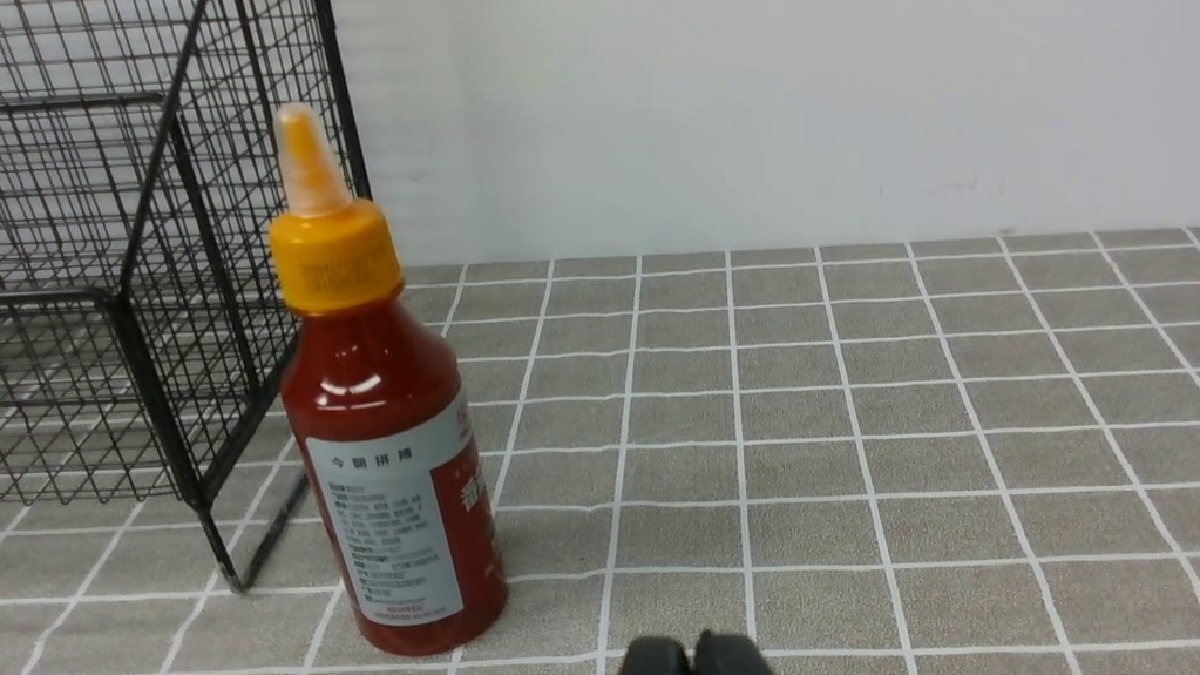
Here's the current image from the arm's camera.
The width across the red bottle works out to 0.051 m.
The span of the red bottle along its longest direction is 0.176 m.
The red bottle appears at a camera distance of 0.305 m.
